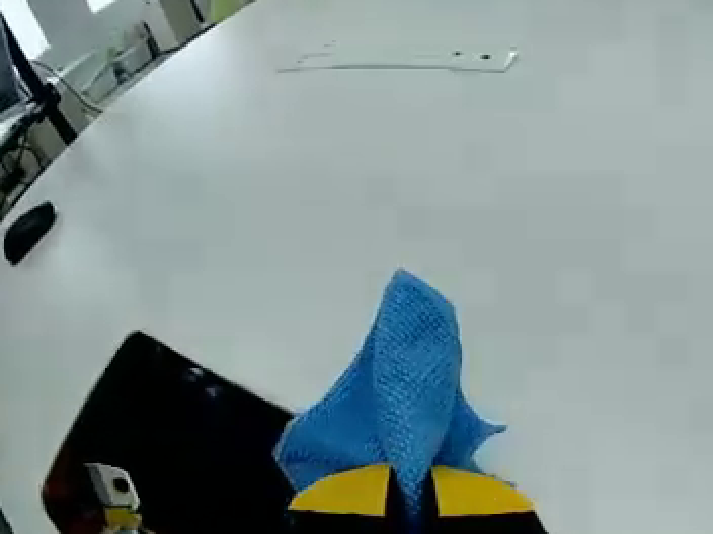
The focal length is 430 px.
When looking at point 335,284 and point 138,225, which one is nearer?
point 335,284

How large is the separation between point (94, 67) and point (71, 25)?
587 mm

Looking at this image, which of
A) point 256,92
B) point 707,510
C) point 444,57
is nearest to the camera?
point 707,510

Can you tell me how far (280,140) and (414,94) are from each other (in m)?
0.136

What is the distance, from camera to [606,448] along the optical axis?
0.508ft

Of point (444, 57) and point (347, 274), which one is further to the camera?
point (444, 57)

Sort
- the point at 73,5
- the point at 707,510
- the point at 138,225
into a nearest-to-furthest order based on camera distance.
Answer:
the point at 707,510, the point at 138,225, the point at 73,5

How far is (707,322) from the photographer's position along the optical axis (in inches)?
6.73

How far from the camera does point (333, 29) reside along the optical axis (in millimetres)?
591

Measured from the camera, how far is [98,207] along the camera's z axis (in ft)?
1.435

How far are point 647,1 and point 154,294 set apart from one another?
787 mm

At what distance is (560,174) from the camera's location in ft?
0.877

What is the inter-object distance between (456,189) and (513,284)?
0.292 ft

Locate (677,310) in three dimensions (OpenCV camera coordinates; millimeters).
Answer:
(174, 23, 182)

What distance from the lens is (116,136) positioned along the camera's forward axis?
57.9 centimetres

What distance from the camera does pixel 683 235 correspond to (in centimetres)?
20.8

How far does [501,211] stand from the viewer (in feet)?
0.856

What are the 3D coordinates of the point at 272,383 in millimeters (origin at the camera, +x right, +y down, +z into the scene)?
(-47, 64, 226)

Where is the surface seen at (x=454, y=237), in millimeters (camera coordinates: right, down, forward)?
(60, -18, 257)

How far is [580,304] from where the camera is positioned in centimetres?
20.4

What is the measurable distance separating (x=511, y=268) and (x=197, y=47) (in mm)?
858

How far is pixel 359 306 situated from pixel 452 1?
572 mm

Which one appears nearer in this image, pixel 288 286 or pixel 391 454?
pixel 391 454
